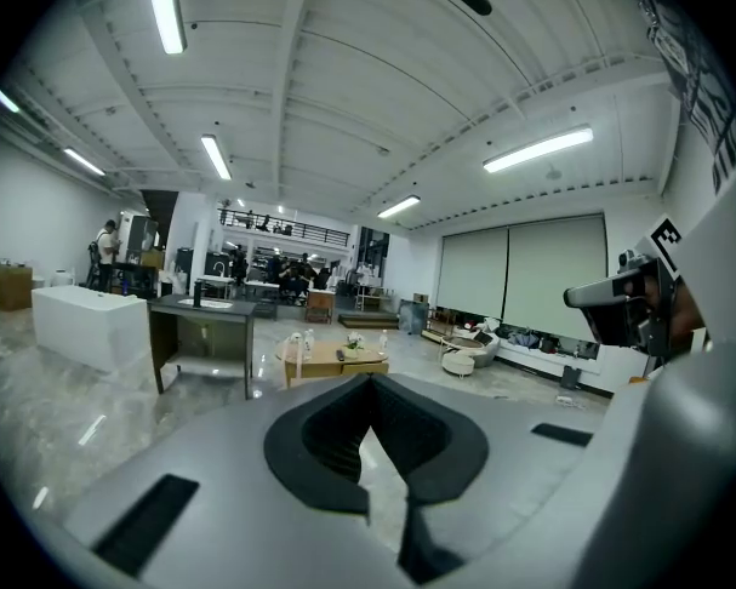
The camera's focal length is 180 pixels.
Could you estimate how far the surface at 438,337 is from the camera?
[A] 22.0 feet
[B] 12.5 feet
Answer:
B
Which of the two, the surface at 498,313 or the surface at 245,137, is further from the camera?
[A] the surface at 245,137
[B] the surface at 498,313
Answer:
B
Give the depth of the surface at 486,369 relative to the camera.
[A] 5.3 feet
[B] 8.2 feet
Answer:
B
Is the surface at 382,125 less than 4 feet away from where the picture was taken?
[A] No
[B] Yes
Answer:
A
